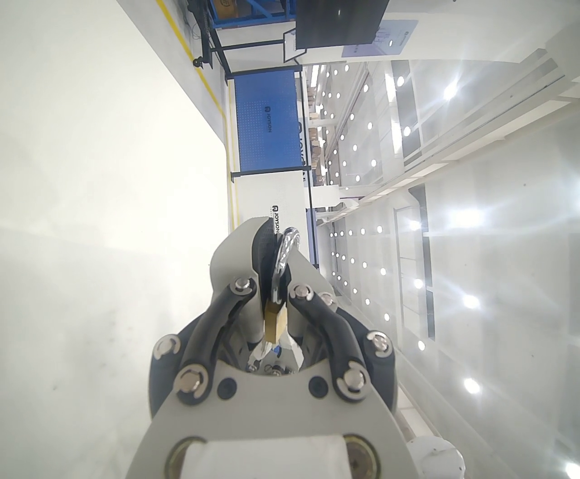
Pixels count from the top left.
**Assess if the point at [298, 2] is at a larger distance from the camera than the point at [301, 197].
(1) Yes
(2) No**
2

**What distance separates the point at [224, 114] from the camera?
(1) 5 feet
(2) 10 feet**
2

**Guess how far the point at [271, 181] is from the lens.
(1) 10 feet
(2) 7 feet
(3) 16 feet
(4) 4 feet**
1

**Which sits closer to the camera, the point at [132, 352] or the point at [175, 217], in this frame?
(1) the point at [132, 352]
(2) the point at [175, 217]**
1

